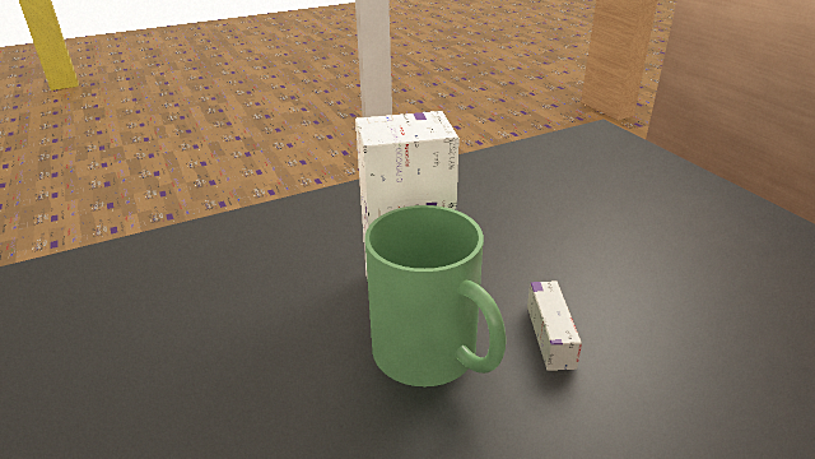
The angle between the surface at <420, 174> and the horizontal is 90 degrees.
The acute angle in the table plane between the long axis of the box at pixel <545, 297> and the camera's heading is 1 degree.
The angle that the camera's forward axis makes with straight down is 57 degrees.
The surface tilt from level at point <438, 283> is 90 degrees.
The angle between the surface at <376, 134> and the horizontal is 0 degrees.
